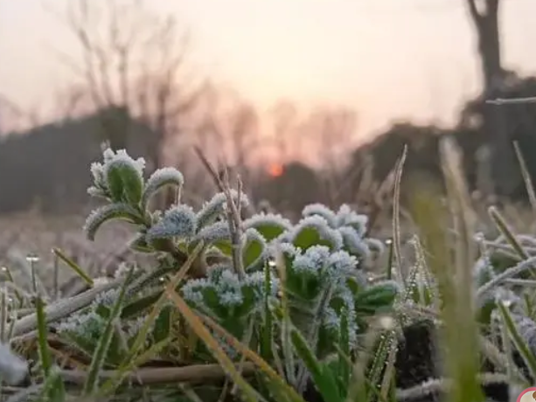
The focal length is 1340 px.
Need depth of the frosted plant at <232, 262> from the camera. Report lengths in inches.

13.6 inches

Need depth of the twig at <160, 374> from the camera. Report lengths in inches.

12.3 inches

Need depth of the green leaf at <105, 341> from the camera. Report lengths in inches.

11.5 inches

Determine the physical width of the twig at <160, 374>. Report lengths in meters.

0.003 meters

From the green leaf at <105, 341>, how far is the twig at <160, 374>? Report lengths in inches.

1.0 inches

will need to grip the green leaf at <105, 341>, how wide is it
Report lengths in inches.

0.1 inches

